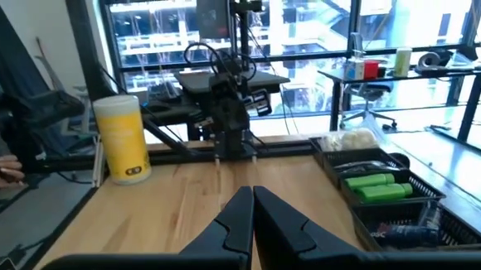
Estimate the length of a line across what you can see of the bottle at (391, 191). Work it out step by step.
Physical span ≈ 10.1 cm
Opposite edges: (359, 194), (412, 190)
Span in pixels = √((412 - 359)² + (194 - 190)²) = 53 px
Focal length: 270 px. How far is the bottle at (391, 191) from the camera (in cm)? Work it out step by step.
Depth = focal length · physical span / span in pixels = 270 · 10.1 / 53 = 51.5 cm
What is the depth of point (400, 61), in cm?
220.9
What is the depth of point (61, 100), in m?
0.892
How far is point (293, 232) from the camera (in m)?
0.067
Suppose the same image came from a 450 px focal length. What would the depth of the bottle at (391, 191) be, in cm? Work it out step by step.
Depth = focal length · physical span / span in pixels = 450 · 10.1 / 53 = 85.8 cm
